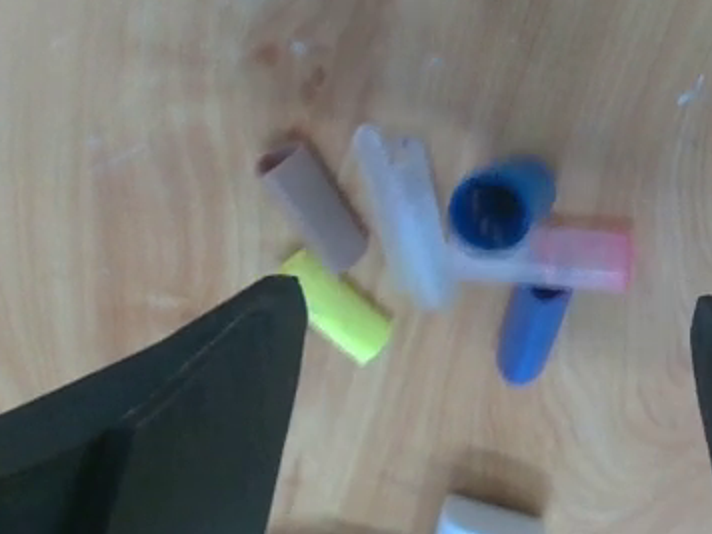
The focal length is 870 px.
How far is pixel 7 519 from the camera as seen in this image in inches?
2.74

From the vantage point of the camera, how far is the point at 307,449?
0.270 meters

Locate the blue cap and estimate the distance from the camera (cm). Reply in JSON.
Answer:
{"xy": [499, 205], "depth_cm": 17.9}

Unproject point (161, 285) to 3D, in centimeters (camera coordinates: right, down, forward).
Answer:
(-5.0, 0.4, 24.0)

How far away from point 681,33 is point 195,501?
0.356 feet

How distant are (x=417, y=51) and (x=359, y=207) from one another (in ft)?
0.144

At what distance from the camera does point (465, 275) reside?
19.7 cm

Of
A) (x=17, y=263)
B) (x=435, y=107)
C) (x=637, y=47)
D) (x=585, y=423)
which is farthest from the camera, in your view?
(x=17, y=263)

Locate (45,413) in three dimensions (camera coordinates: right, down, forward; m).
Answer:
(-0.031, 0.015, 0.096)

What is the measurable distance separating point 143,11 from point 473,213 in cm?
7.9

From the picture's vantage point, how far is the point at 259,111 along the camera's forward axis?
0.622 ft

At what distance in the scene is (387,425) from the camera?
24.9cm

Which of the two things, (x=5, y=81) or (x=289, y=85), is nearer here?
(x=289, y=85)

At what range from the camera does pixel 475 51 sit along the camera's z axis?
16.1cm

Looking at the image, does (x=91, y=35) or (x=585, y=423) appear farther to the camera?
(x=585, y=423)

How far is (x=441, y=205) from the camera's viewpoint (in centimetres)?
18.9

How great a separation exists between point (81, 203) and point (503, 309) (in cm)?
10.9

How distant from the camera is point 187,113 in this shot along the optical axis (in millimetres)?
197
